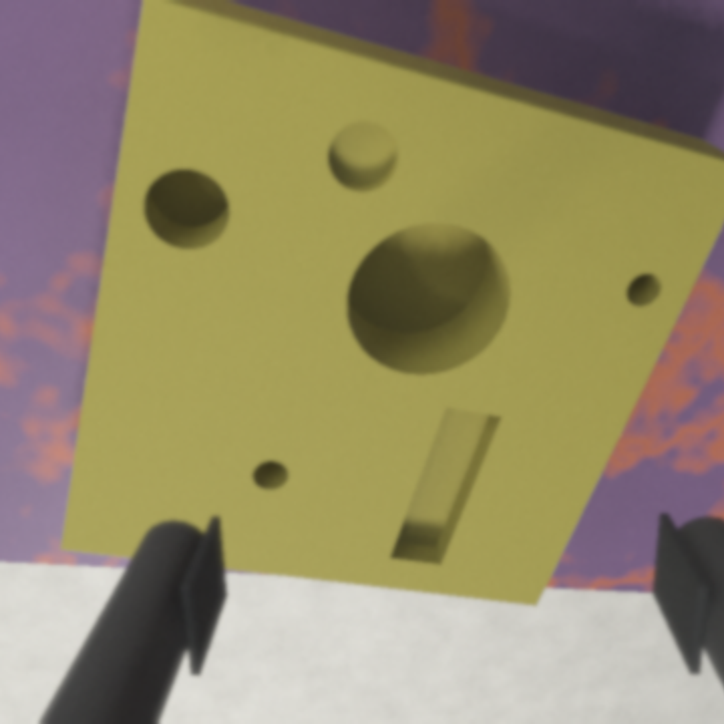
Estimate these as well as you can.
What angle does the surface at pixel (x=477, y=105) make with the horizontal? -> About 0 degrees
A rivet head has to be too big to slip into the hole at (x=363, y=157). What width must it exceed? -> About 1.4 cm
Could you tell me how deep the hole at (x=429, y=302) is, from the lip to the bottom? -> About 2.1 cm
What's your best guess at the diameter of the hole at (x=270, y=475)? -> About 0.8 cm
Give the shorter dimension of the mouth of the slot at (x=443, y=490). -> About 1.4 cm
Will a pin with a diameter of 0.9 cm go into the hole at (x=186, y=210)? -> Yes
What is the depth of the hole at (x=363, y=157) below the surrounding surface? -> About 0.3 cm
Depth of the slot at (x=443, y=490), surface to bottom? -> About 0.7 cm
